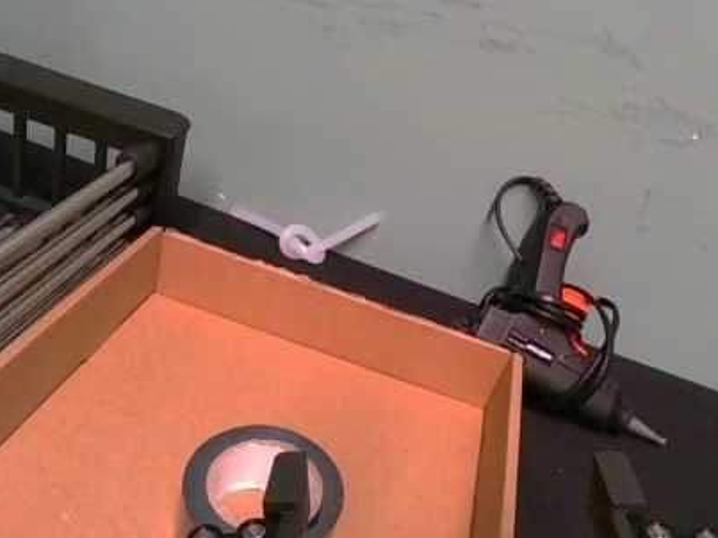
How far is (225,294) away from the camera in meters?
0.376

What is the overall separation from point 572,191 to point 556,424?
13.5 centimetres

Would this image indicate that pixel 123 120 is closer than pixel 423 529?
No

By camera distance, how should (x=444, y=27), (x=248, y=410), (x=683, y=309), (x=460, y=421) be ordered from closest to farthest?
(x=248, y=410) → (x=460, y=421) → (x=444, y=27) → (x=683, y=309)

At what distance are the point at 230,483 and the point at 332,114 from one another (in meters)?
0.232

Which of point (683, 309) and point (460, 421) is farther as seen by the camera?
point (683, 309)

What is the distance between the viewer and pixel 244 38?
0.422 m

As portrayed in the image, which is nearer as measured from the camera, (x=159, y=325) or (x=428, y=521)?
(x=428, y=521)

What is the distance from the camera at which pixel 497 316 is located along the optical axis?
37.0 centimetres

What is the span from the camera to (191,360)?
34.9cm

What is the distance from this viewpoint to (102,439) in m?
0.297

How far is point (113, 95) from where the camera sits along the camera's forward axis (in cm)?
37.9

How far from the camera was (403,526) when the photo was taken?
292mm

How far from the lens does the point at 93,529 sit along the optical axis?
262 mm

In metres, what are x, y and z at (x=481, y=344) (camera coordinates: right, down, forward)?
(0.062, 0.038, 0.352)

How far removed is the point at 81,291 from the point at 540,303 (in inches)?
8.79

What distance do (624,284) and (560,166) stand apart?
0.087 m

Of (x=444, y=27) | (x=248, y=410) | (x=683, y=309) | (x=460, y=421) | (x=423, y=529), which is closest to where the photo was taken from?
(x=423, y=529)

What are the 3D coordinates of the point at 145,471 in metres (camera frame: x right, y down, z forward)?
(-0.084, 0.081, 0.288)

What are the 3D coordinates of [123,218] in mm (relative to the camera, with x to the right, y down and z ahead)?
(-115, -25, 357)

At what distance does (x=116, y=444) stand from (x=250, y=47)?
0.243m

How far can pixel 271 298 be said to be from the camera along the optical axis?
0.370 m

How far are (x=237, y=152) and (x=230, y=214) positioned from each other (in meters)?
0.045
